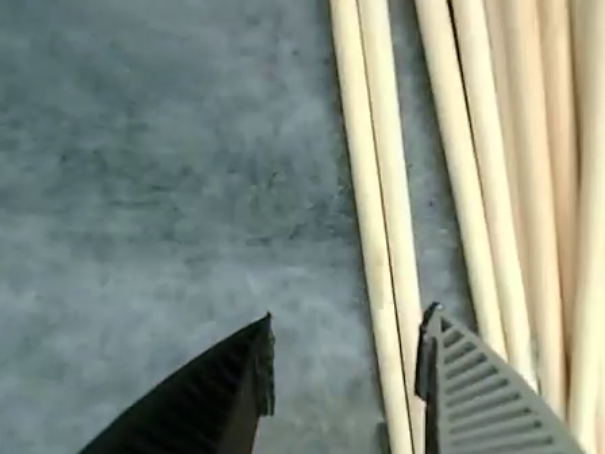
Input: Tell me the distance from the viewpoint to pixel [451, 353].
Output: 11.3 cm
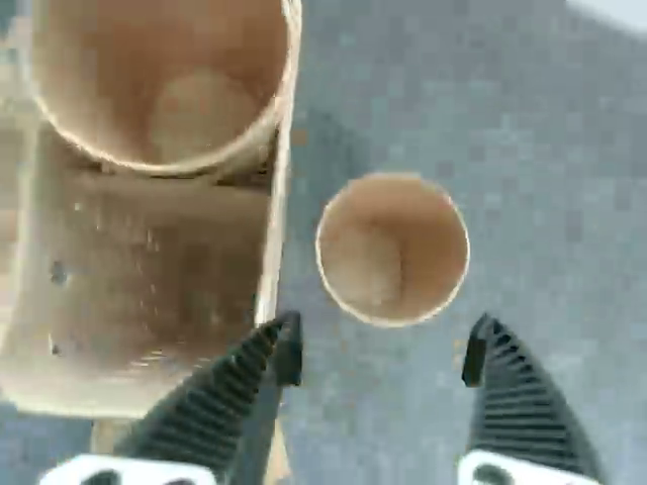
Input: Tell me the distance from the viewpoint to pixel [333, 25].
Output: 36.0 cm
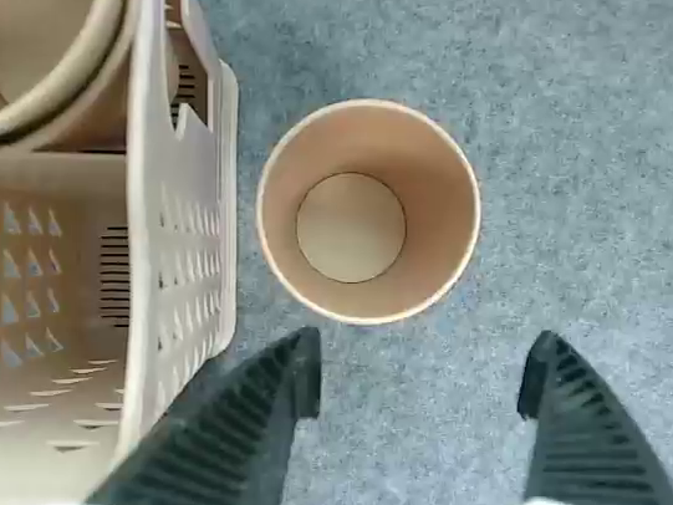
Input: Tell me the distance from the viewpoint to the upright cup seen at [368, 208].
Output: 27.7 cm
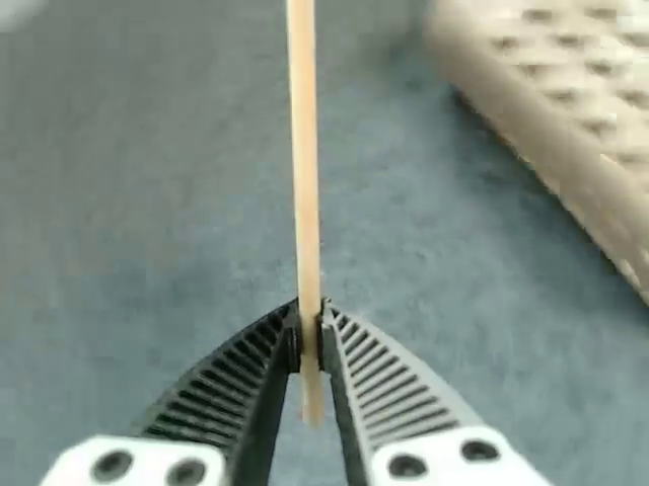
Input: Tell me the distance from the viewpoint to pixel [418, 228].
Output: 25.0 cm
